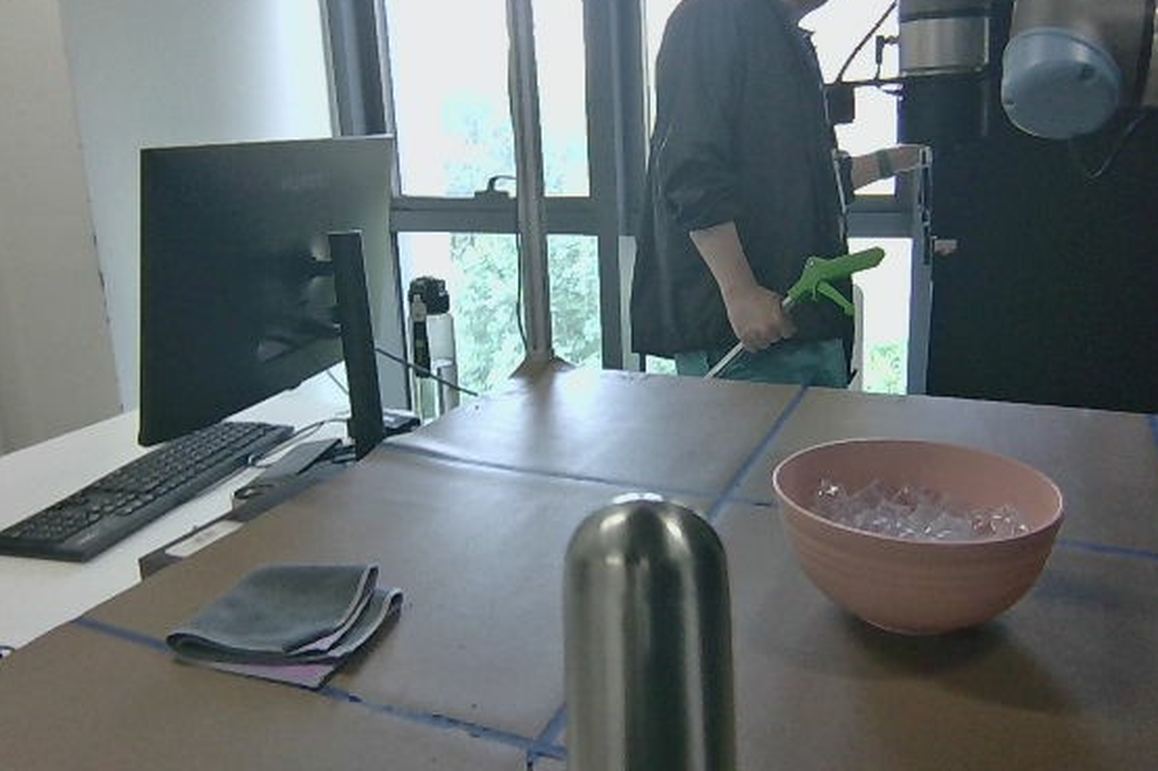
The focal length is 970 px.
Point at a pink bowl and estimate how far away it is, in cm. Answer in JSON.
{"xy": [906, 586], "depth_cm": 62.2}
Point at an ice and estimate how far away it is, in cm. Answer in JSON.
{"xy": [901, 512], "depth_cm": 74.2}
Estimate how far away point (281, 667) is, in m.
0.650
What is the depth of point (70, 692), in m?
0.625
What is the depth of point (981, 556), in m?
0.606
